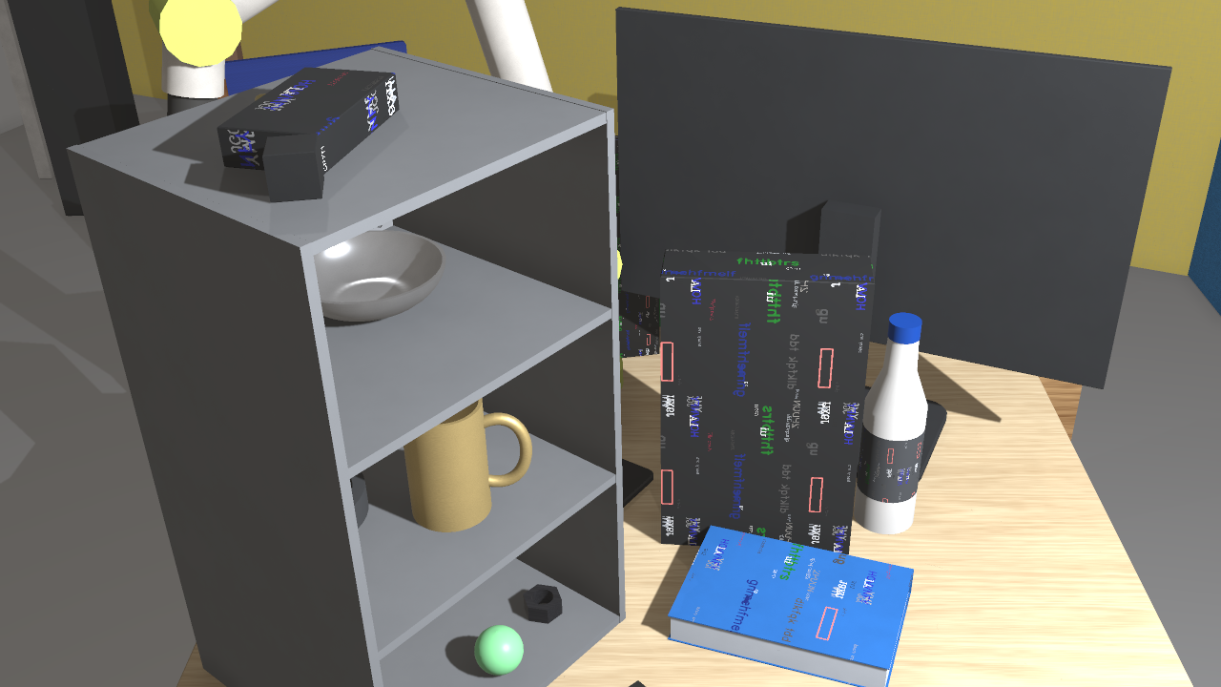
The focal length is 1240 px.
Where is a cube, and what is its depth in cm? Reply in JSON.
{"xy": [293, 168], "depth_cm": 75.9}
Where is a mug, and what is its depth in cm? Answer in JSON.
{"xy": [459, 469], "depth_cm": 97.0}
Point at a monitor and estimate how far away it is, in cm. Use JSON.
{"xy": [897, 176], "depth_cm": 123.1}
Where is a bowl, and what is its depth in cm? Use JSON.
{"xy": [378, 275], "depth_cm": 102.4}
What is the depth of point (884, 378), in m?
1.177
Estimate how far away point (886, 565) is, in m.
1.162
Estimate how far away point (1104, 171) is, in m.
1.140
